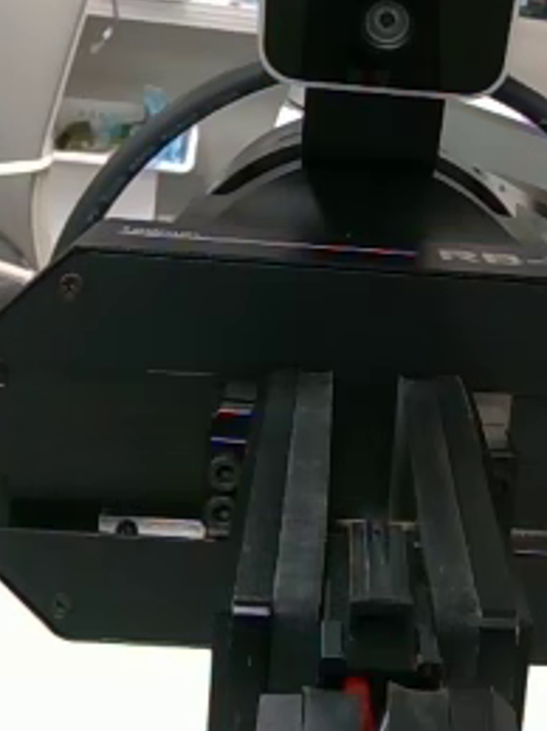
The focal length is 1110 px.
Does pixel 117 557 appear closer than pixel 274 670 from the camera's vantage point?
No

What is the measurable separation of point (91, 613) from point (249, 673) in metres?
0.08

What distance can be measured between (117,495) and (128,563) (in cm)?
1.1

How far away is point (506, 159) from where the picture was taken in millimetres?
331

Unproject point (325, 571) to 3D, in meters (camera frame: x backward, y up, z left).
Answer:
(-0.124, -0.022, -0.006)

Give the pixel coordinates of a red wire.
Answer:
[353, 701]

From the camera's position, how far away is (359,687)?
0.369 feet

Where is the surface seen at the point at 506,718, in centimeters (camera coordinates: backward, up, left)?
(-11.1, -3.4, -2.3)

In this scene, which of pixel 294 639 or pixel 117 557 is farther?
pixel 117 557

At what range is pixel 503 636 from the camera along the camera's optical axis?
11.1 cm

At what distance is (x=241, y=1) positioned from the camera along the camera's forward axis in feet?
8.02

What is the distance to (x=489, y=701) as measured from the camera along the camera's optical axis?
0.11m

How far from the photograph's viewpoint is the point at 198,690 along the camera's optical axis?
0.69m

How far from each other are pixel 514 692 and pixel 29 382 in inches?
3.76

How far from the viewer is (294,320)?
172 mm

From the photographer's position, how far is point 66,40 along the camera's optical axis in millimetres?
1728

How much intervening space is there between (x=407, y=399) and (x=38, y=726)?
0.55m
